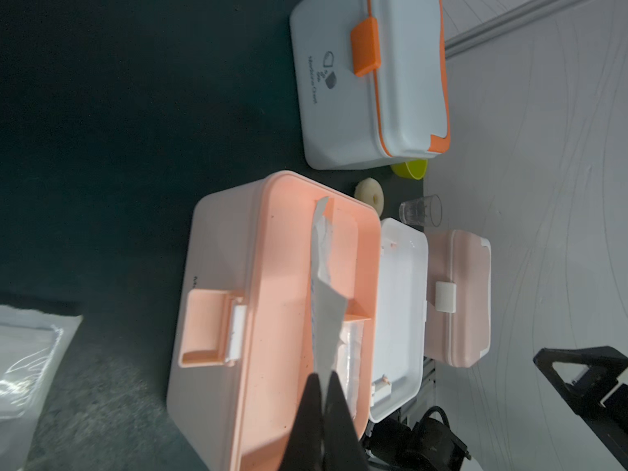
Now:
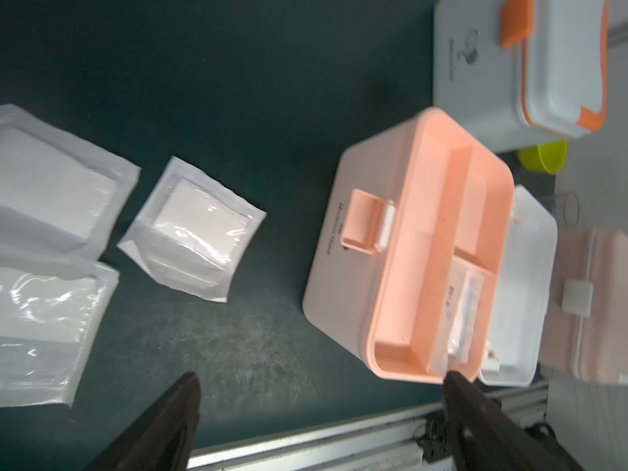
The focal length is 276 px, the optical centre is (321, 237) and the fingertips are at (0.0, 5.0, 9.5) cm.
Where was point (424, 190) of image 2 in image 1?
[283, 261]
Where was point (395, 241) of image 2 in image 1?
[249, 345]
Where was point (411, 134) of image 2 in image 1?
[258, 204]
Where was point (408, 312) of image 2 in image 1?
[286, 394]
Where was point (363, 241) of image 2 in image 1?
[215, 348]
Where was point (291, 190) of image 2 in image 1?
[125, 269]
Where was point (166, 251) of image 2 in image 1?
out of view
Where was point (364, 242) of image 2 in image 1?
[215, 350]
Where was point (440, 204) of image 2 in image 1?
[308, 263]
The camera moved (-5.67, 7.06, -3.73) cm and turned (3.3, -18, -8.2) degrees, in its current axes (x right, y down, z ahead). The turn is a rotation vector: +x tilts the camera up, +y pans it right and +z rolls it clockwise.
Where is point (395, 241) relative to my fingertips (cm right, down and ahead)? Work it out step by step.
Match in image 1: (249, 345)
Lens distortion: small
With the camera's turn undone = (249, 345) rotated by (-3.3, 18, 8.2) degrees = (321, 354)
Disparity in y = 354 - 241 = 113 px
Pixels from centre = 354 - 237 = 117 px
Depth = (focal length * move down - pixels from centre * move ahead) / disparity = (276 * 7.06 - 117 * (-3.73)) / 113 = (1948.56 - (-436.41)) / 113 = 2384.97 / 113 = 21.1 cm
Right of the camera = (x - centre x) * depth / focal length = (395 - 321) * 21.1 / 276 = 5.7 cm
Down from the camera = (y - centre y) * depth / focal length = (241 - 237) * 21.1 / 276 = 0.3 cm
From the fingertips = (right, down, depth) - fingertips = (5.7, 0.3, 21.1) - (0.0, 5.0, 9.5) = (5.7, -4.7, 11.6) cm
Would the fingertips close on that exact spot? no
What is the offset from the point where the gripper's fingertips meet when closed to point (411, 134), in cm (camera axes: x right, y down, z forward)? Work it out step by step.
Match in image 1: (258, 204)
Lens distortion: small
With the camera's turn undone = (258, 204) rotated by (-3.3, 18, 8.2) degrees = (350, 218)
Disparity in y = 218 - 134 = 84 px
Pixels from centre = 218 - 237 = -19 px
Depth = (focal length * move down - pixels from centre * move ahead) / disparity = (276 * 7.06 - (-19) * (-3.73)) / 84 = (1948.56 - 70.87) / 84 = 1877.69 / 84 = 22.4 cm
Right of the camera ~ 7.4 cm
Down from the camera ~ -7.8 cm
From the fingertips = (right, down, depth) - fingertips = (7.4, -7.8, 22.4) - (0.0, 5.0, 9.5) = (7.4, -12.8, 12.9) cm
Would the fingertips close on that exact spot? no
